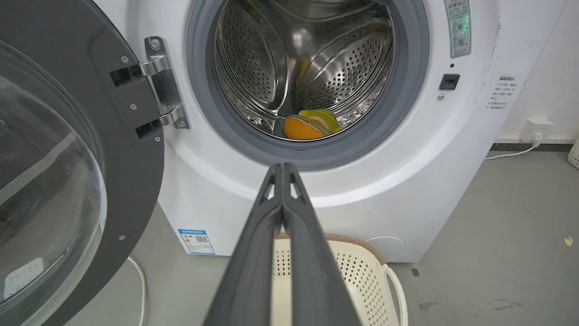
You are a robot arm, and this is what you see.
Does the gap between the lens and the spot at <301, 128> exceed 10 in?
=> Yes.
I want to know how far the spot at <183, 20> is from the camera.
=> 11.3 in from the camera.
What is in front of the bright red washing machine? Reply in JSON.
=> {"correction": "the washing machine is white, not red", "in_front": "a light-coloured basket with holes"}
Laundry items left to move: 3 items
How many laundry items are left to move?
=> There are 3 items left to move.
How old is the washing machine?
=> The photo can't show how old the washing machine is.
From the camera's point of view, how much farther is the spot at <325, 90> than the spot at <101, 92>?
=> Roughly 18.0 in farther from the camera.
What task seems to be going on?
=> The gripper seems to be moving laundry between the washer and a basket.
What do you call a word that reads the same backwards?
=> A palindrome
